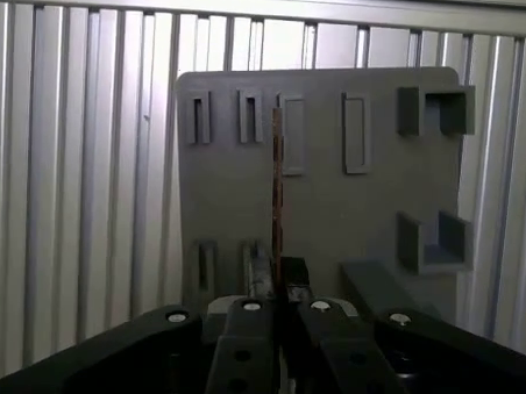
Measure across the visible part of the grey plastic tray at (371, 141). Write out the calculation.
Real size: about 20.4 cm
Opposite edges: (182, 192), (456, 192)
Size in pixels = 456 - 182 = 274 px
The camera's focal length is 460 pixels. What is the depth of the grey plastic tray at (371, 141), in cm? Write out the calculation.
Depth = focal length * real size / size in pixels = 460 * 20.4 / 274 = 34.2 cm
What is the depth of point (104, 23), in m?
0.331
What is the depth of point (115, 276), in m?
0.344
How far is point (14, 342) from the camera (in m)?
0.344
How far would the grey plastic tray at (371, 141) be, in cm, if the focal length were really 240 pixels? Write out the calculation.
Depth = focal length * real size / size in pixels = 240 * 20.4 / 274 = 17.9 cm
